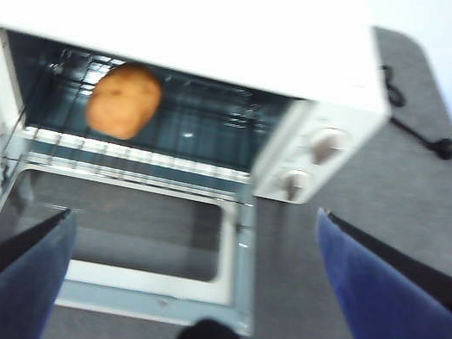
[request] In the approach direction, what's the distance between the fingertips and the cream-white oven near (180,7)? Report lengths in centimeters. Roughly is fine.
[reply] 27 cm.
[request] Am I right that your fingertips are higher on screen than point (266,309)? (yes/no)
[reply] Yes.
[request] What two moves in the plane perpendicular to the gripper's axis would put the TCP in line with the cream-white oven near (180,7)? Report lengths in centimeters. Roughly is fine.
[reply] 2 cm left and 6 cm up.
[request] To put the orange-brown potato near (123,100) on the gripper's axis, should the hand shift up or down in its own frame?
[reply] Down.
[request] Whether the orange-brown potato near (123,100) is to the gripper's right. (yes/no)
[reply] No.
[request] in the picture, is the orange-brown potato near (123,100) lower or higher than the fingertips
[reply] Higher.
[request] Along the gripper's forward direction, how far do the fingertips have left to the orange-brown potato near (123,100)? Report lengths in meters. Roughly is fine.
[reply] 0.25 m.
